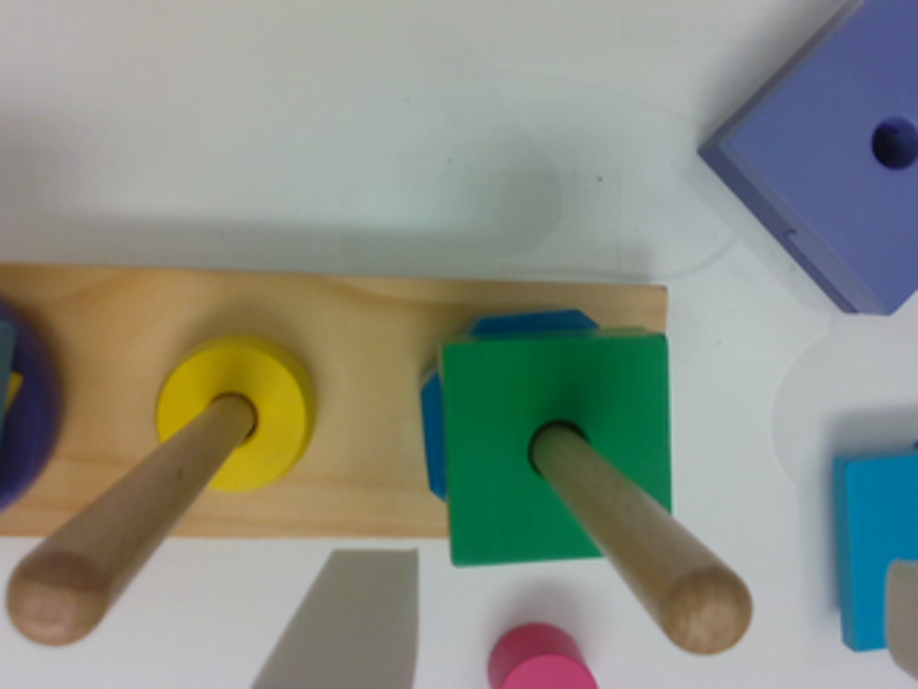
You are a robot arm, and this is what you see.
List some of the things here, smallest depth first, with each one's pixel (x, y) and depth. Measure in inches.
1. dark blue block: [557, 320], 10.3 in
2. yellow round block: [282, 397], 10.5 in
3. purple round block: [32, 420], 10.5 in
4. dark blue block: [824, 156], 11.3 in
5. wooden peg board: [365, 345], 11.3 in

